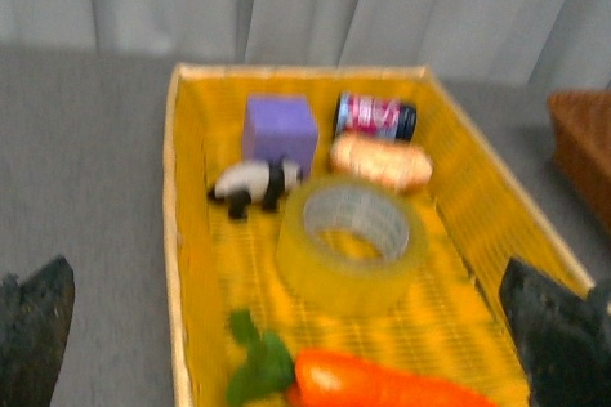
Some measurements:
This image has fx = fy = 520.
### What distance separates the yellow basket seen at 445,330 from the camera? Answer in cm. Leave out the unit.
39.6

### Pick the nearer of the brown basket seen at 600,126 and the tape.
tape

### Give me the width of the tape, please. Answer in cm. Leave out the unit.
10.7

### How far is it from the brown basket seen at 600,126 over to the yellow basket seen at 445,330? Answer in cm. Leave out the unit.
35.8

